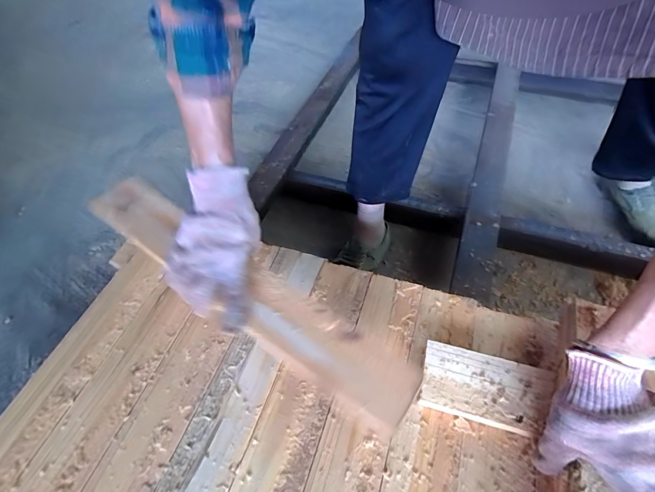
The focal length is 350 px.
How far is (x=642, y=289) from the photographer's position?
10.78 inches

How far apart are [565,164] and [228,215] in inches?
34.21

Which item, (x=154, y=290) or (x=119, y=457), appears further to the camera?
(x=154, y=290)

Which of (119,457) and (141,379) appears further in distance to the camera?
(141,379)

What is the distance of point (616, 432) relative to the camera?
0.293m

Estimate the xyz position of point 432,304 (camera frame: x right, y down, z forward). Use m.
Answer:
(0.140, 0.078, 0.475)

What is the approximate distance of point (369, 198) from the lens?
64.0 cm

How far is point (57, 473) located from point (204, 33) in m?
0.472

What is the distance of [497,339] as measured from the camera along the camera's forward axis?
1.446 feet

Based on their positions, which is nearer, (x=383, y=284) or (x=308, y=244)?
(x=383, y=284)

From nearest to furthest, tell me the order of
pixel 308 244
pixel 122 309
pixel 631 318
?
pixel 631 318 → pixel 122 309 → pixel 308 244

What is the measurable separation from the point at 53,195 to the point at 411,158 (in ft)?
3.201

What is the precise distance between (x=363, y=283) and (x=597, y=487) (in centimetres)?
30.4

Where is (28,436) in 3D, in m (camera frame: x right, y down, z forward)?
(-0.339, 0.216, 0.402)

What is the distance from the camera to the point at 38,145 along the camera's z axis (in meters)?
1.228

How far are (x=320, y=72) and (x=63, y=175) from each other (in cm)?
101.1

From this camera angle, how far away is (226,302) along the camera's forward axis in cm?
39.6

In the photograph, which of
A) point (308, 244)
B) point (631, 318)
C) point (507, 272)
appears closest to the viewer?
point (631, 318)

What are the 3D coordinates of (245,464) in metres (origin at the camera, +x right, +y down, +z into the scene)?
(-0.087, 0.231, 0.376)

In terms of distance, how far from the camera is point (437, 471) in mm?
363

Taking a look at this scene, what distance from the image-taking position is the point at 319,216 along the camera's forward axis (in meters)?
0.833

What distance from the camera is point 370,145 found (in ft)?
1.789

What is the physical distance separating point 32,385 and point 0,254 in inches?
23.39
